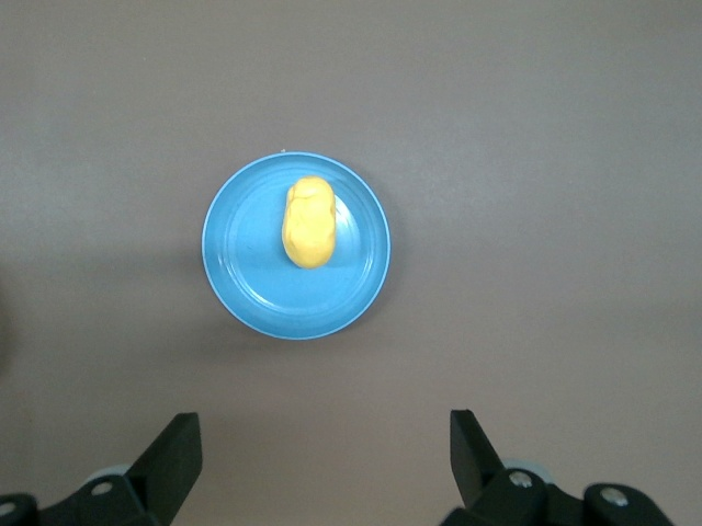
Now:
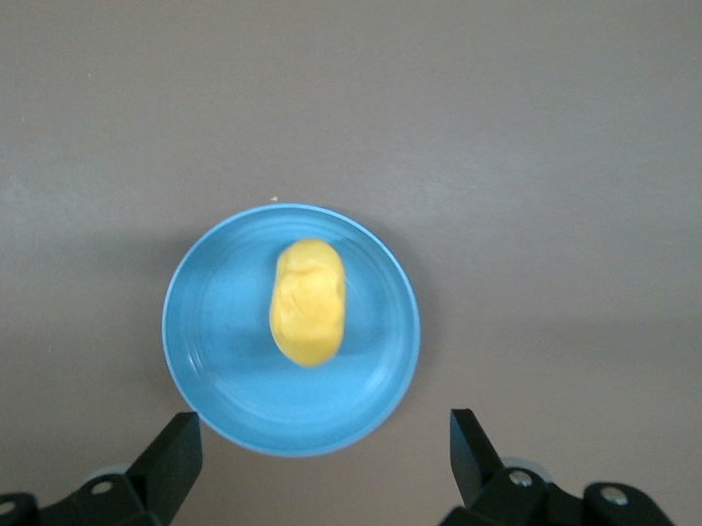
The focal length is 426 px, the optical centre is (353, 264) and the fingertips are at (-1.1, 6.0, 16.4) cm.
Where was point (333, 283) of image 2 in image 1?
[328, 206]
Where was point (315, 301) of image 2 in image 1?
[315, 218]
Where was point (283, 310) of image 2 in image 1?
[292, 224]
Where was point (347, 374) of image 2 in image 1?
[336, 280]
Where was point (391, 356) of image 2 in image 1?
[368, 267]
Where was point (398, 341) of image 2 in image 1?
[374, 256]
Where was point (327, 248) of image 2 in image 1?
[323, 181]
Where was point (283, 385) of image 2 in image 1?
[287, 283]
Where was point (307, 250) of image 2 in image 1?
[309, 182]
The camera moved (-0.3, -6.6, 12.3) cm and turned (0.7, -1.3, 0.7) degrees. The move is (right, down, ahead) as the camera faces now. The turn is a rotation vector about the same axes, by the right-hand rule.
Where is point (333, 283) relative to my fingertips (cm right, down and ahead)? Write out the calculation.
In image 1: (328, 206)
Lens distortion: small
With the camera's turn undone = (328, 206) rotated by (-0.7, 1.3, -0.7) degrees = (337, 212)
Parallax in y = 212 - 283 = -71 px
Pixels from centre = 212 - 264 = -52 px
Depth = (focal length * move down - pixels from centre * move ahead) / parallax = (426 * (-6.6) - (-52) * 12.3) / (-71) = (-2811.6 - (-639.6)) / (-71) = -2172 / (-71) = 30.6 cm
Right of the camera = (x - centre x) * depth / focal length = (333 - 353) * 30.6 / 426 = -1.4 cm
Down from the camera = (y - centre y) * depth / focal length = (283 - 264) * 30.6 / 426 = 1.4 cm
From the fingertips = (right, down, depth) - fingertips = (-1.4, 1.4, 30.6) - (-1.1, 6.0, 16.4) = (-0.3, -4.6, 14.2) cm
Would closing now pinch that exact spot? no
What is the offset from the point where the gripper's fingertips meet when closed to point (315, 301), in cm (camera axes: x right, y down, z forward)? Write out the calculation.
In image 1: (315, 218)
Lens distortion: small
With the camera's turn undone = (315, 218) rotated by (-0.7, 1.3, -0.7) degrees = (324, 224)
Parallax in y = 224 - 301 = -77 px
Pixels from centre = 224 - 264 = -40 px
Depth = (focal length * move down - pixels from centre * move ahead) / parallax = (426 * (-6.6) - (-40) * 12.3) / (-77) = (-2811.6 - (-492)) / (-77) = -2319.6 / (-77) = 30.1 cm
Right of the camera = (x - centre x) * depth / focal length = (315 - 353) * 30.1 / 426 = -2.7 cm
Down from the camera = (y - centre y) * depth / focal length = (301 - 264) * 30.1 / 426 = 2.6 cm
From the fingertips = (right, down, depth) - fingertips = (-2.7, 2.6, 30.1) - (-1.1, 6.0, 16.4) = (-1.6, -3.4, 13.7) cm
Would closing now pinch that exact spot? no
